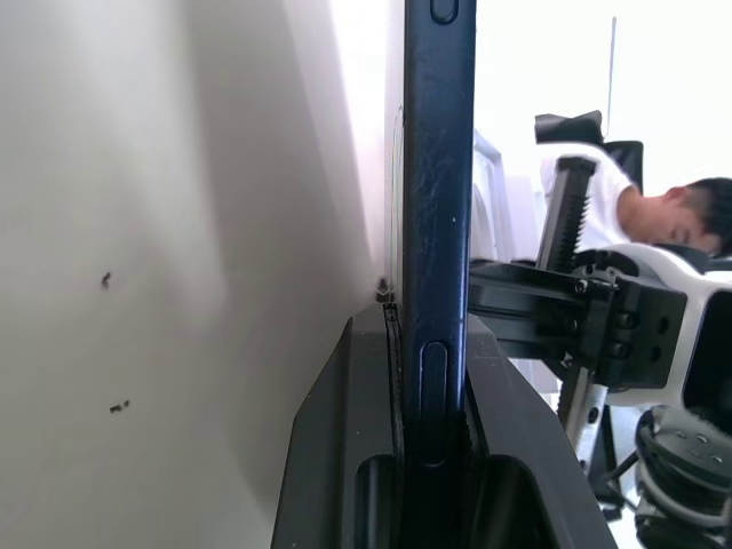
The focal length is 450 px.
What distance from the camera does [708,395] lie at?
13.2 centimetres

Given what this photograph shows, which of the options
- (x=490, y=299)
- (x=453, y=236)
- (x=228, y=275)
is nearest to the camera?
(x=453, y=236)

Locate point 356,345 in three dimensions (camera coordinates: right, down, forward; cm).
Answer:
(-0.2, 1.2, 7.5)

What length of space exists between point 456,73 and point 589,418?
0.426 feet

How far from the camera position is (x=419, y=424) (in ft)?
0.20

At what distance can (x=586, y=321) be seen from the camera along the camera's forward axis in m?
0.14

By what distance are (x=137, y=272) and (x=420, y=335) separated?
0.164 feet

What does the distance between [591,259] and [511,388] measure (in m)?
0.11

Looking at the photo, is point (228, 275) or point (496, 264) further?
point (496, 264)

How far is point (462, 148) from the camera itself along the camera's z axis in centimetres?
6.2

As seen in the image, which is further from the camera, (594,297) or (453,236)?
(594,297)

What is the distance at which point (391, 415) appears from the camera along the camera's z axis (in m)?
0.06

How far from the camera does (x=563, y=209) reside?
0.16 meters

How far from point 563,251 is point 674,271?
0.03m

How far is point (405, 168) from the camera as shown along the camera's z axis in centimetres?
6.3

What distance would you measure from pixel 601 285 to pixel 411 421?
0.340 feet

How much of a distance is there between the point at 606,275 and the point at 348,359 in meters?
0.11

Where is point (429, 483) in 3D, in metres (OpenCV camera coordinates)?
(0.009, 0.029, 0.063)

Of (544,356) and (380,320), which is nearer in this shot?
(380,320)

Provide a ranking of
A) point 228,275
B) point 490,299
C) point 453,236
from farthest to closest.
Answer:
point 490,299 → point 228,275 → point 453,236

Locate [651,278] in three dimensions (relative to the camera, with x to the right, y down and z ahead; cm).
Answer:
(9.2, 0.1, 14.3)

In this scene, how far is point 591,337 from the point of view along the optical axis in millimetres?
140

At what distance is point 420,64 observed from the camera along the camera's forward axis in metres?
0.06
